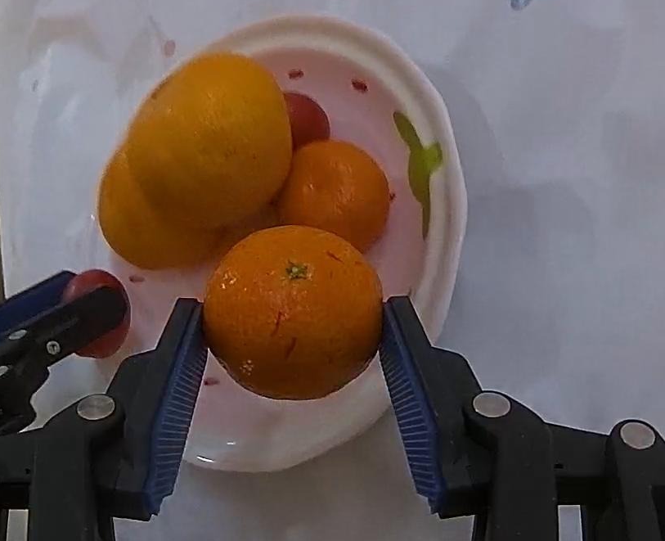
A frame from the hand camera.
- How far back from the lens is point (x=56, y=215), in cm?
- 28.0 cm from the camera.
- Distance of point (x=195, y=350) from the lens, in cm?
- Estimated at 10.4 cm.
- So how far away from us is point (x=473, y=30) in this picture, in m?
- The depth is 0.170 m.
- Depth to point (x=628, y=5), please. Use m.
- Around 0.135 m.
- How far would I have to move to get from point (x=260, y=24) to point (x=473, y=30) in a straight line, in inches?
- The distance is about 3.8 in.
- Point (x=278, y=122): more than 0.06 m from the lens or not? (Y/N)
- Y
